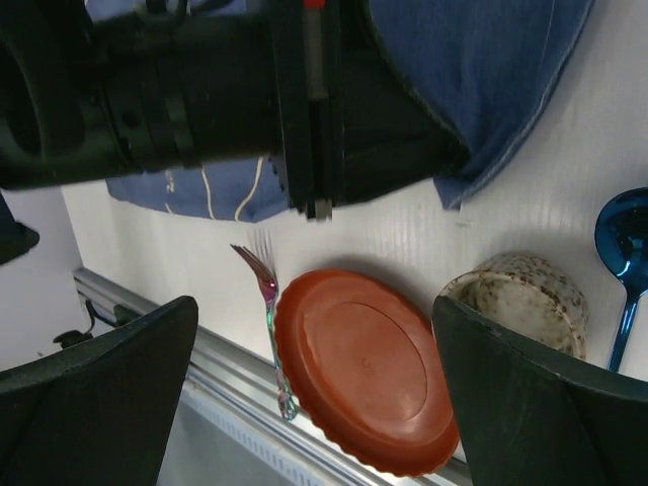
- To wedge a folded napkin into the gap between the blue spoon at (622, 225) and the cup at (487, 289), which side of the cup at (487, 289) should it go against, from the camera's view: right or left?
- Right.
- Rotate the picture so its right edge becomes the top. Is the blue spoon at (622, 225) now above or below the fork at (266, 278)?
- Above.
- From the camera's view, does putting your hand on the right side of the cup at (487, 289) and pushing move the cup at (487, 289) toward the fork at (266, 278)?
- Yes.
